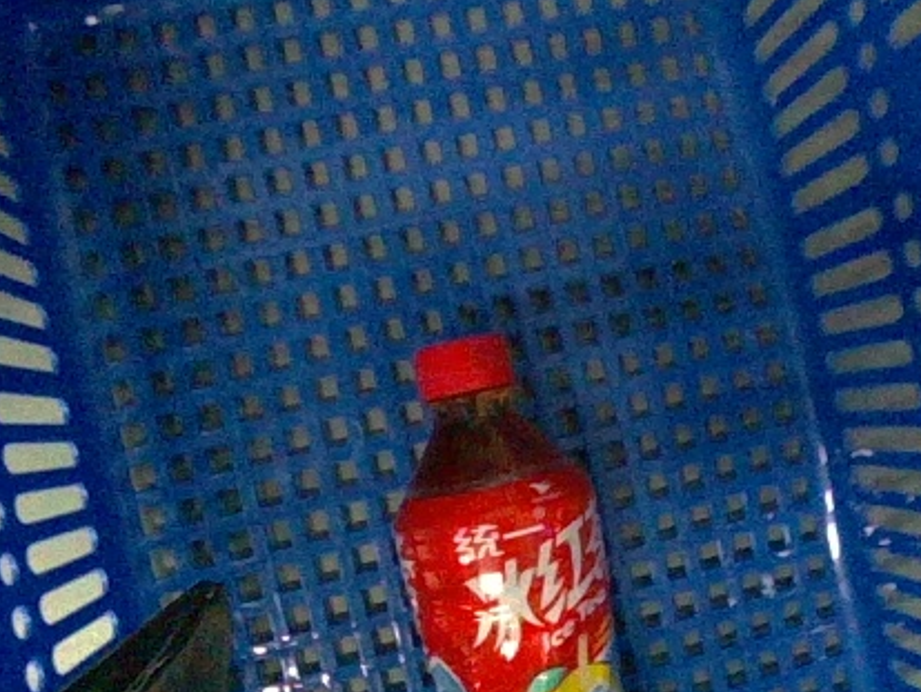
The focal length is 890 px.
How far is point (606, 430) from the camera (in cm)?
33.3
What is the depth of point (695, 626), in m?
0.336
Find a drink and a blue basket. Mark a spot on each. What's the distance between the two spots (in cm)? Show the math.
Drink: pixel (497, 528), depth ≈ 25.8 cm
Blue basket: pixel (822, 174), depth ≈ 31.1 cm
Difference across the image ≈ 16.4 cm
Depth difference = 31.1 − 25.8 = 5.3 cm
Straight-line distance = √(difference across the image² + depth difference²) = √(16.4² + 5.3²) = 17.2 cm
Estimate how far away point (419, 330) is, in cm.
32.6
